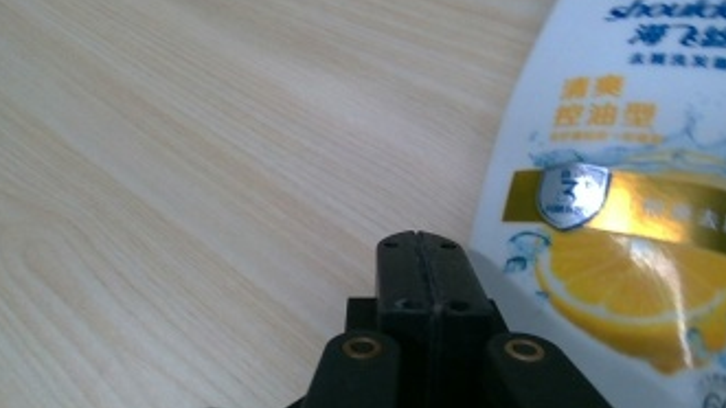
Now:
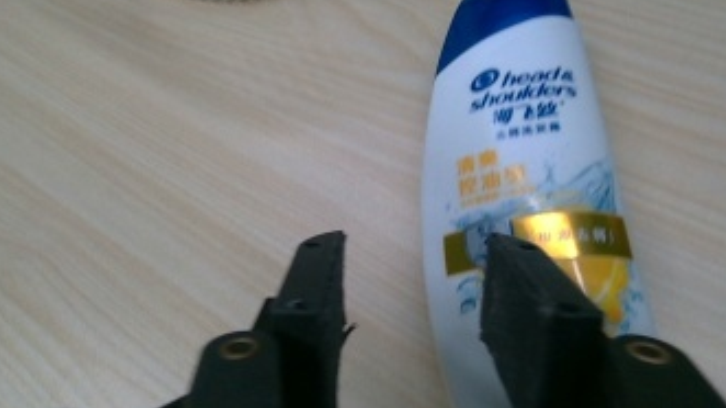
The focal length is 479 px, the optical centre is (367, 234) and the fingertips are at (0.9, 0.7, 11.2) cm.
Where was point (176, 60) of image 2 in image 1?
out of view
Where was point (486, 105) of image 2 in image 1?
[632, 15]
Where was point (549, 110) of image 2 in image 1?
[722, 40]
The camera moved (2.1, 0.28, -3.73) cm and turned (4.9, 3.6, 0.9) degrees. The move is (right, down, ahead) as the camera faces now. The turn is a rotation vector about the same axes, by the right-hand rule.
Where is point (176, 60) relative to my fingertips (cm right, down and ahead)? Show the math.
Match in image 1: out of view, so can't triangulate
Depth by eye ~ 22.7 cm
Right of the camera = (x - centre x) * depth / focal length = (176 - 367) * 22.7 / 479 = -9.1 cm
Down from the camera = (y - centre y) * depth / focal length = (60 - 234) * 22.7 / 479 = -8.2 cm
Offset = (right, down, depth) - fingertips = (-9.1, -8.2, 22.7) - (0.9, 0.7, 11.2) = (-10.0, -8.9, 11.5) cm
Between the fingers? no
